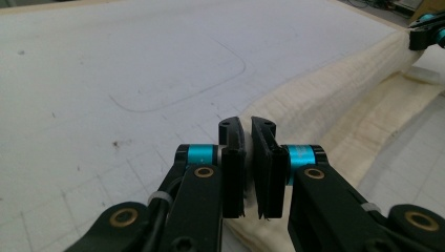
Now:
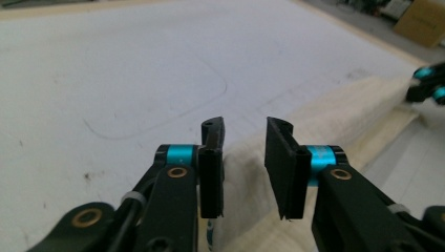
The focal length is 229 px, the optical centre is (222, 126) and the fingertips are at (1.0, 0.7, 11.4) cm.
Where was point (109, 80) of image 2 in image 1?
[131, 61]
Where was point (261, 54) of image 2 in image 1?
[277, 36]
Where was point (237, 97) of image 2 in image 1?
[256, 75]
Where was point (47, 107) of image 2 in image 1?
[75, 85]
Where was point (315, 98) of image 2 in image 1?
[334, 75]
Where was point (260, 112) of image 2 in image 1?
[280, 89]
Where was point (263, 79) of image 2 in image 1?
[281, 59]
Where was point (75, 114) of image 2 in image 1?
[101, 91]
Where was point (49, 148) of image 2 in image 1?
[79, 120]
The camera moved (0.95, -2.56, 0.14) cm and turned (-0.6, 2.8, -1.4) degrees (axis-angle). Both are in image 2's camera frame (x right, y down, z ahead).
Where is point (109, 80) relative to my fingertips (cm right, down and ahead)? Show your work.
Same point in image 1: (131, 61)
Lens distortion: small
Without the rotation = (131, 61) rotated by (0.6, -2.8, 1.4) degrees = (119, 55)
Parallax in y = 55 - 80 = -25 px
Pixels from centre = 55 - 126 = -71 px
Depth = (focal length * move down - pixels from centre * move ahead) / parallax = (229 * (-2.56) - (-71) * 0.14) / (-25) = (-586.24 - (-9.94)) / (-25) = -576.3 / (-25) = 23.1 cm
Right of the camera ≈ -11.6 cm
Down from the camera ≈ -4.6 cm
Offset = (right, down, depth) - fingertips = (-11.6, -4.6, 23.1) - (1.0, 0.7, 11.4) = (-12.6, -5.3, 11.7) cm
Between the fingers? no
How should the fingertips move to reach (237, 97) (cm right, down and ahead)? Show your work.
Same point in image 1: (256, 75)
Lens distortion: small
Without the rotation = (256, 75) rotated by (0.6, -2.8, 1.4) degrees = (246, 74)
Parallax in y = 74 - 97 = -23 px
Pixels from centre = 74 - 126 = -52 px
Depth = (focal length * move down - pixels from centre * move ahead) / parallax = (229 * (-2.56) - (-52) * 0.14) / (-23) = (-586.24 - (-7.28)) / (-23) = -578.96 / (-23) = 25.2 cm
Right of the camera = (x - centre x) * depth / focal length = (237 - 222) * 25.2 / 229 = 1.7 cm
Down from the camera = (y - centre y) * depth / focal length = (97 - 126) * 25.2 / 229 = -3.2 cm
Offset = (right, down, depth) - fingertips = (1.7, -3.2, 25.2) - (1.0, 0.7, 11.4) = (0.7, -3.9, 13.8) cm
Between the fingers? no
